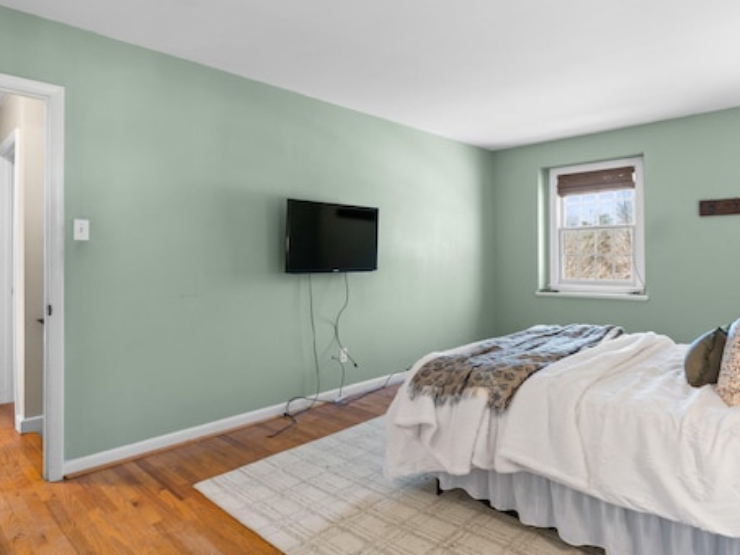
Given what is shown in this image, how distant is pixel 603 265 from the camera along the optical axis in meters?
4.97

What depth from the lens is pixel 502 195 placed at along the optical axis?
5.69 m

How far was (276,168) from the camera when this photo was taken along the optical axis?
378 cm

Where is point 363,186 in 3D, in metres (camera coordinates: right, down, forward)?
(-0.05, -0.81, 4.38)

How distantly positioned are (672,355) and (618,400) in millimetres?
947

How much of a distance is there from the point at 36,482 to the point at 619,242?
4.98 m

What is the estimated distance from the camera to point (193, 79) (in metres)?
3.33

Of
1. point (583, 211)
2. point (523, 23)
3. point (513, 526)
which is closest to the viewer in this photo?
point (513, 526)

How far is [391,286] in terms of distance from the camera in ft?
15.3

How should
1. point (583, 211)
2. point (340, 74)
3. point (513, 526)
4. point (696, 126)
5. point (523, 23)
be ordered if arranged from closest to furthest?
point (513, 526) < point (523, 23) < point (340, 74) < point (696, 126) < point (583, 211)

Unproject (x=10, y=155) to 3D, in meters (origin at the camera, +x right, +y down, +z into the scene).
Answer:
(-2.83, -0.97, 4.11)

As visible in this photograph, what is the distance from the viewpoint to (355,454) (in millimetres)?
3060

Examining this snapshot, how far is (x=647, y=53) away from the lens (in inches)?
117

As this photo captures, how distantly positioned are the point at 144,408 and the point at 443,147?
12.1 feet

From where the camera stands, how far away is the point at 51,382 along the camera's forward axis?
2.86 metres

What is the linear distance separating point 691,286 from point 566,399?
313 centimetres

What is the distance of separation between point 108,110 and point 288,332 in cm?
190

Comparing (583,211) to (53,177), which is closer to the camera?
(53,177)

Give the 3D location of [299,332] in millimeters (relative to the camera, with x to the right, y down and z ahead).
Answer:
(-542, 428, 3974)

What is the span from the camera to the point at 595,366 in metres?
2.22

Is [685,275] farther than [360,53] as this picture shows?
Yes

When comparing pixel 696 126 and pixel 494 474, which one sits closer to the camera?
pixel 494 474

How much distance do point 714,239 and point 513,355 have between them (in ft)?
9.43
